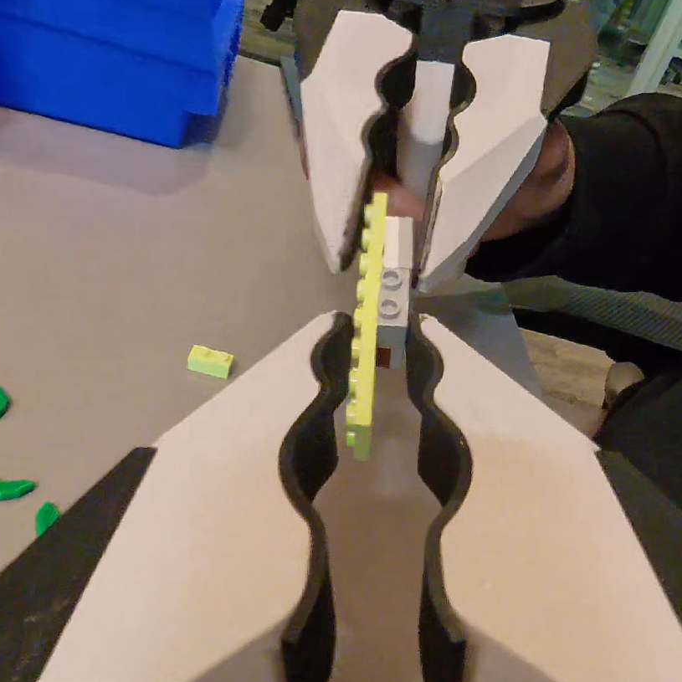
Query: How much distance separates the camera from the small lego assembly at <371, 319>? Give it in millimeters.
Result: About 141 millimeters
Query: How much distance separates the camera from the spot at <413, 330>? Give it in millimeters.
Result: About 126 millimeters
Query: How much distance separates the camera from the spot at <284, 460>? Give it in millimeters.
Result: About 93 millimeters
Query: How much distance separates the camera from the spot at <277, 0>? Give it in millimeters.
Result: About 2148 millimeters
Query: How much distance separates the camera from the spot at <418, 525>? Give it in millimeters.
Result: About 230 millimeters
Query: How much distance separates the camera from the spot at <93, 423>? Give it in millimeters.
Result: About 233 millimeters
